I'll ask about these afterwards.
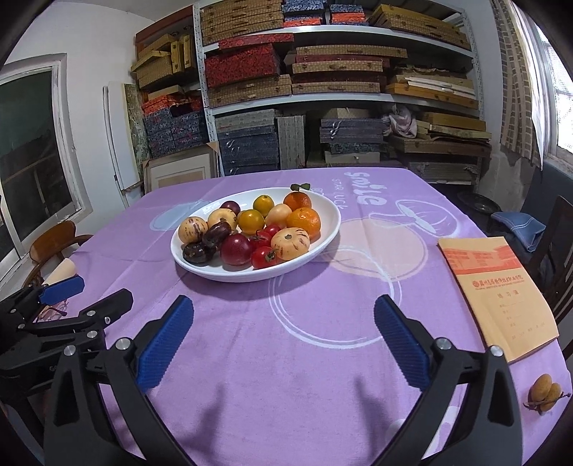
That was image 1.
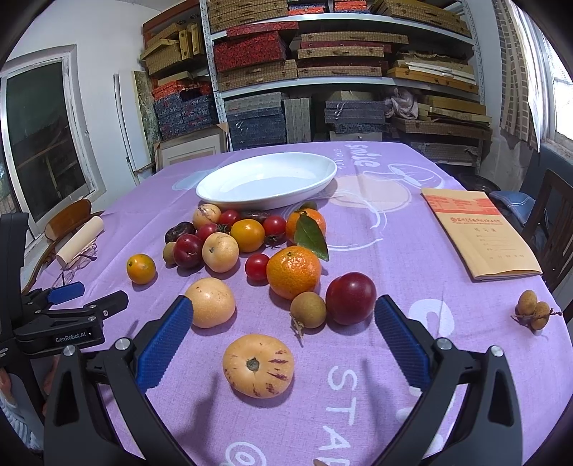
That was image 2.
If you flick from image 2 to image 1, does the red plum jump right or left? left
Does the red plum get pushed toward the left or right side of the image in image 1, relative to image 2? left
